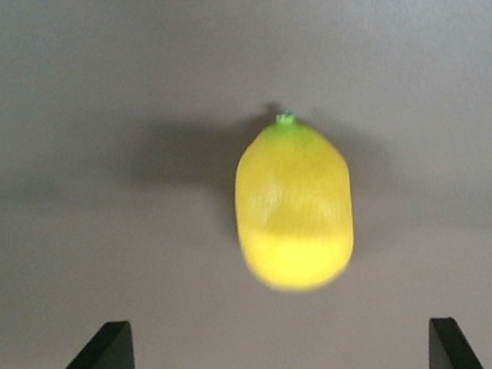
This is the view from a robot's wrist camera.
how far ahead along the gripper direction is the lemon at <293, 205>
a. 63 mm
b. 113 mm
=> a
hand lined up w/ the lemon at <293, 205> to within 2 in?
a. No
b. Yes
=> b
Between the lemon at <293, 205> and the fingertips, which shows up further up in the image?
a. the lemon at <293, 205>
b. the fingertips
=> a
